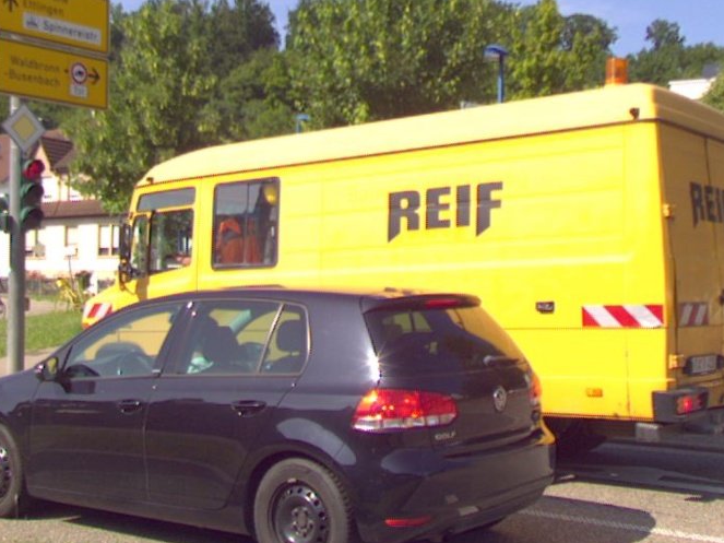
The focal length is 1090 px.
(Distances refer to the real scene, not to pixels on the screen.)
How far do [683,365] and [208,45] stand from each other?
1010 inches

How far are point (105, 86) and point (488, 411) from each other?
14.8 m

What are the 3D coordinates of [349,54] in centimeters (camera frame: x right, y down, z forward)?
(-22, -388, 2006)

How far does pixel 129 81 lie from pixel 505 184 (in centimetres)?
2464

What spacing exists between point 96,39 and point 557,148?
41.6ft

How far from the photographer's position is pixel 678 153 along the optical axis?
24.1 ft

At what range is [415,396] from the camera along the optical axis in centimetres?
500

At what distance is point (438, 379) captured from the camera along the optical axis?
512 centimetres

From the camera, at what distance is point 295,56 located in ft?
71.6

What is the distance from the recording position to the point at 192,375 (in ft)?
18.9

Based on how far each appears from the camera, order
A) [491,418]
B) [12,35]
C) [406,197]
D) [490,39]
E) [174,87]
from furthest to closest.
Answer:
[174,87]
[490,39]
[12,35]
[406,197]
[491,418]

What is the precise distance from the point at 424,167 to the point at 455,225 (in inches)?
21.2

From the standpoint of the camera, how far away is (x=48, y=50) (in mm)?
17671

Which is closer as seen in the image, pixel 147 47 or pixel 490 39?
pixel 490 39

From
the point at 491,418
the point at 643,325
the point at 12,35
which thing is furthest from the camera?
the point at 12,35

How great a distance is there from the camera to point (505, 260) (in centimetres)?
780

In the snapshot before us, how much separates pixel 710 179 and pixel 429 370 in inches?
145

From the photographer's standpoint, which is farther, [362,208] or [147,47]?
[147,47]

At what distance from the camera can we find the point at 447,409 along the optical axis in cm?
513

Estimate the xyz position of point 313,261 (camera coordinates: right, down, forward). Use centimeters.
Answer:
(-39, -8, 885)

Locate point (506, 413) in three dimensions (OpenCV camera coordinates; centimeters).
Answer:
(68, 66, 525)

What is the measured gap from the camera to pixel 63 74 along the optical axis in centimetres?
1789

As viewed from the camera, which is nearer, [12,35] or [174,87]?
[12,35]
